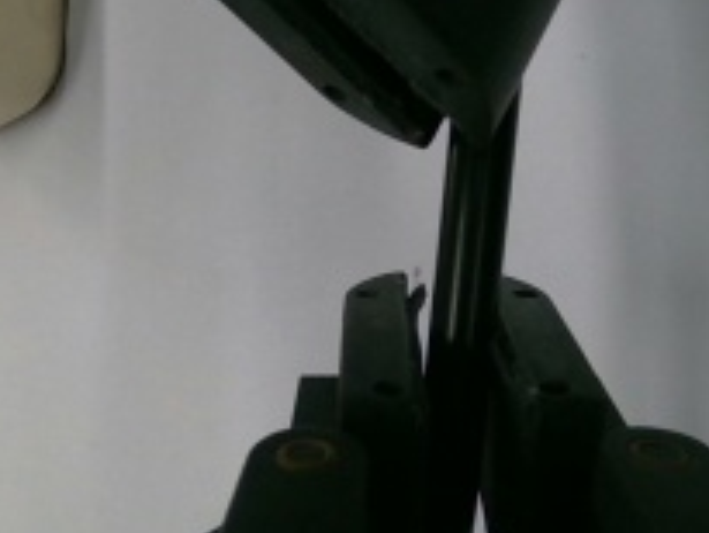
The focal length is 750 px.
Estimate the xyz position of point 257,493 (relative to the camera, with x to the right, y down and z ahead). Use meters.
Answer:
(-0.008, 0.019, 0.063)

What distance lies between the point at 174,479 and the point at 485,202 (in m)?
0.178

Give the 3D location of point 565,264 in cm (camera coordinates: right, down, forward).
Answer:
(4.3, 0.0, 15.3)

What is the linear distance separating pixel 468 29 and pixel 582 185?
92 millimetres

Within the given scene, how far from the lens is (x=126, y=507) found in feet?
0.780

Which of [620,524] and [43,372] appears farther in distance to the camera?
[43,372]

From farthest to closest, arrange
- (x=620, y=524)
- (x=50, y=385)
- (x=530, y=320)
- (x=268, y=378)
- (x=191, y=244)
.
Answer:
1. (x=50, y=385)
2. (x=191, y=244)
3. (x=268, y=378)
4. (x=530, y=320)
5. (x=620, y=524)

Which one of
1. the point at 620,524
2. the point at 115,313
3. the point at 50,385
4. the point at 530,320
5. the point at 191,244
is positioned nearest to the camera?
the point at 620,524

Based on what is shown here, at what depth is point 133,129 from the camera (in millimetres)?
250

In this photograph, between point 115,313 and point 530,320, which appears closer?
point 530,320

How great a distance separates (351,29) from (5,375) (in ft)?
0.858

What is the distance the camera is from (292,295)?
0.656 feet

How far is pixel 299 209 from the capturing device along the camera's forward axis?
201 millimetres

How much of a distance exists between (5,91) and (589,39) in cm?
20.5

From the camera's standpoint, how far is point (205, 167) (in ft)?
0.740

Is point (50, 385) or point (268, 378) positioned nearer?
point (268, 378)

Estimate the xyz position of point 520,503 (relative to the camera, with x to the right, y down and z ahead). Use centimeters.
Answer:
(1.6, 2.4, 7.3)

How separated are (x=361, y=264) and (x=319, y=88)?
10.1cm

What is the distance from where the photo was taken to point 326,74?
8.3 cm

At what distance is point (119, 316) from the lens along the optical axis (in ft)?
0.812

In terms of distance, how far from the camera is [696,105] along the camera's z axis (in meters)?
0.140

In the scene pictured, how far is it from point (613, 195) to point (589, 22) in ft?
0.120

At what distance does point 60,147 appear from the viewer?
27.6cm
